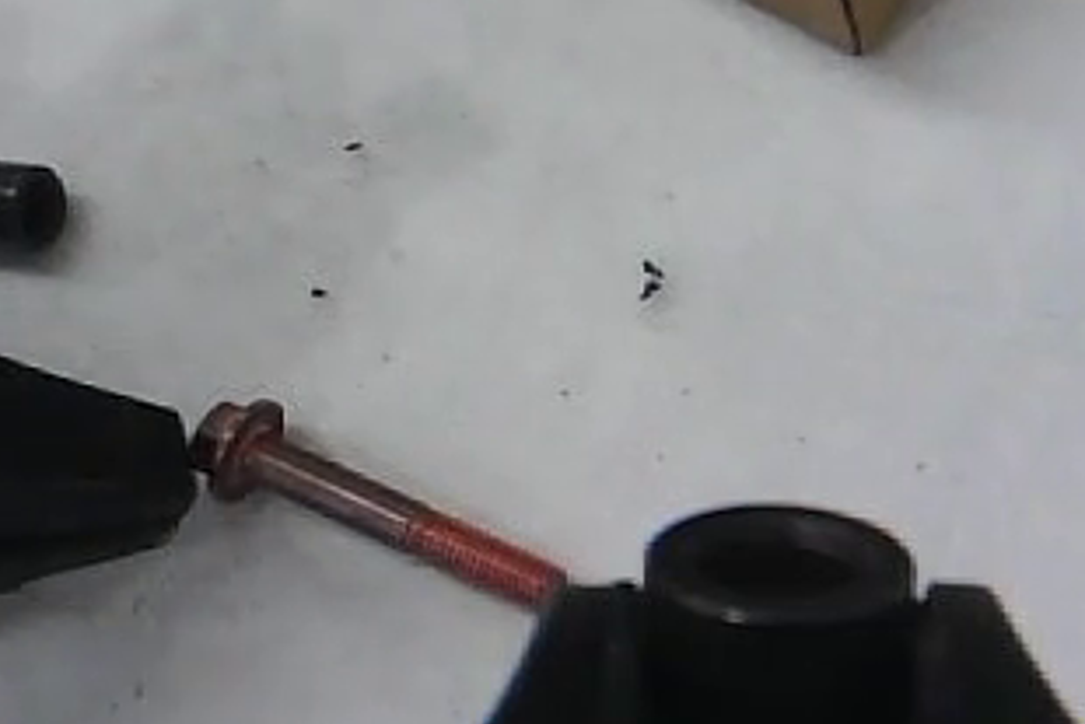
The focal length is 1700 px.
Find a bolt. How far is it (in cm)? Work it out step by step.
Position in the image: (246, 449)
Endpoints: (197, 432), (533, 553)
Span in pixels = √((533 - 197)² + (553 - 432)²) = 357 px
True span ≈ 7.0 cm
Distance from the camera = focal length × true span / span in pixels = 1700 × 7.0 / 357 = 33.3 cm
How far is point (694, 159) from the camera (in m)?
0.341
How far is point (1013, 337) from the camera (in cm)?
31.8
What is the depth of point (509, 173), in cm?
34.7
